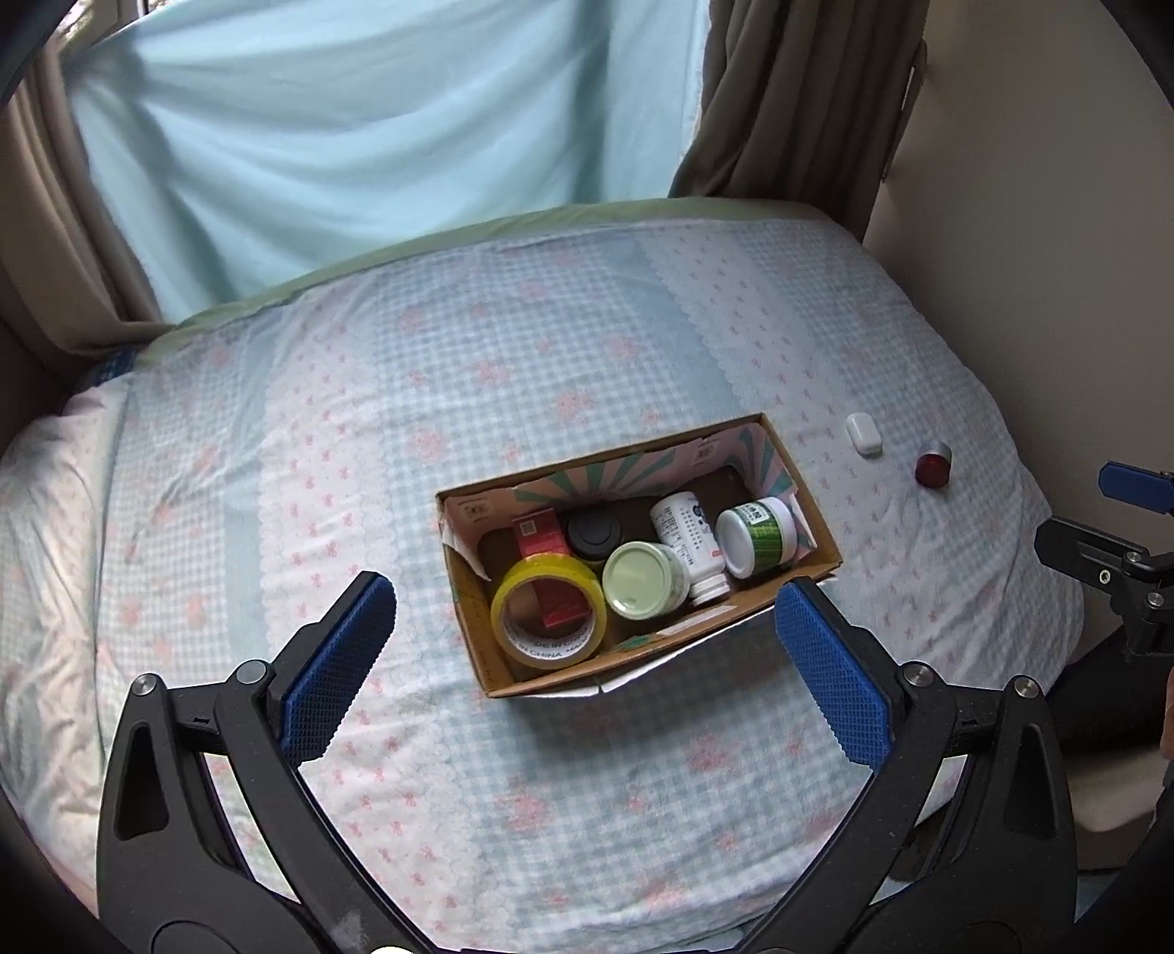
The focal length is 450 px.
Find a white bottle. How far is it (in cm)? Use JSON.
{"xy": [679, 518], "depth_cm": 41.7}
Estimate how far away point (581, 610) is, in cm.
37.6
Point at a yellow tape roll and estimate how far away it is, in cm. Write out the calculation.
Pixel: (540, 654)
Edge pixels: (490, 611), (606, 611)
Apparent size = 606 - 490 = 116 px
Physical size ≈ 9.5 cm
Distance = focal length * physical size / apparent size = 450 * 9.5 / 116 = 36.9 cm
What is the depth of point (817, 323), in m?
0.62
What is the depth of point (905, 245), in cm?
78.1
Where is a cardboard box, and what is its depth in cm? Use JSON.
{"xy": [731, 461], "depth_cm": 48.2}
